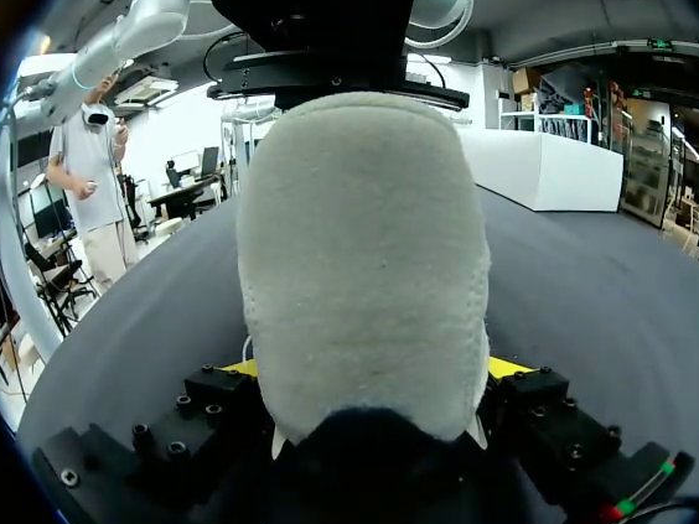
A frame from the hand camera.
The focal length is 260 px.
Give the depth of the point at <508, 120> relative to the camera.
Somewhere near 3580 mm.
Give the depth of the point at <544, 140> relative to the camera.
Somewhere near 304 mm.
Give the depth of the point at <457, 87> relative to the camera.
Somewhere near 3720 mm.
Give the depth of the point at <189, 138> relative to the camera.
Somewhere near 3995 mm.
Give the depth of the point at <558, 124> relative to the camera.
Somewhere near 2285 mm.
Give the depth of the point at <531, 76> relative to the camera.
Somewhere near 2751 mm.
